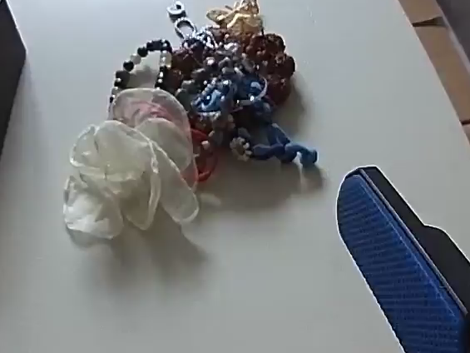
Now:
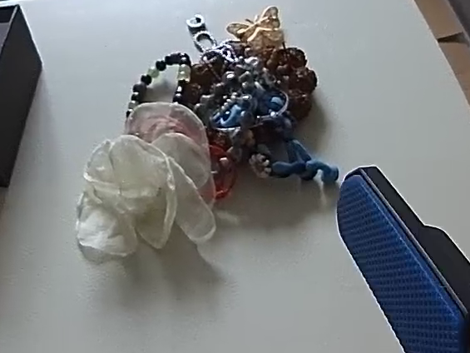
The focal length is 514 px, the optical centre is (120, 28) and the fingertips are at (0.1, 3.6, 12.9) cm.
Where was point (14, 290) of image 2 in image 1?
[6, 274]
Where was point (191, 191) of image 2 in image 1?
[174, 174]
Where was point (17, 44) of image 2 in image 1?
[2, 33]
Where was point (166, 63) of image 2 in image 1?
[148, 50]
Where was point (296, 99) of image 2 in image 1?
[275, 84]
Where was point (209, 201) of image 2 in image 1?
[191, 184]
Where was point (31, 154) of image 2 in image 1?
[18, 140]
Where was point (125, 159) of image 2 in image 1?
[109, 144]
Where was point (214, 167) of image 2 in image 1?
[196, 151]
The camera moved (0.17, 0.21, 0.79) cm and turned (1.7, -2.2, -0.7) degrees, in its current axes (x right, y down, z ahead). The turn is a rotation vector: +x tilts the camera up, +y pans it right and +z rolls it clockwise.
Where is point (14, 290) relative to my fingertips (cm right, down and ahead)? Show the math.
In image 1: (6, 274)
Lens distortion: too large to triangulate
Depth ~ 25.2 cm
Right of the camera ~ -5.8 cm
Down from the camera ~ 14.4 cm
From the fingertips = (right, down, depth) - fingertips = (-5.8, 14.4, 25.2) - (0.1, 3.6, 12.9) = (-5.9, 10.8, 12.3) cm
Between the fingers? no
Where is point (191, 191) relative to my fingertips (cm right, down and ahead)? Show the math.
In image 1: (174, 174)
Lens distortion: small
With the camera's turn undone = (174, 174) rotated by (-1.7, 2.2, 0.7) degrees = (193, 192)
Shift in x = 193 - 191 = 2 px, too small to triangulate
Depth ~ 25.2 cm
Right of the camera ~ 3.6 cm
Down from the camera ~ 8.4 cm
From the fingertips = (right, down, depth) - fingertips = (3.6, 8.4, 25.2) - (0.1, 3.6, 12.9) = (3.5, 4.8, 12.3) cm
Between the fingers? no
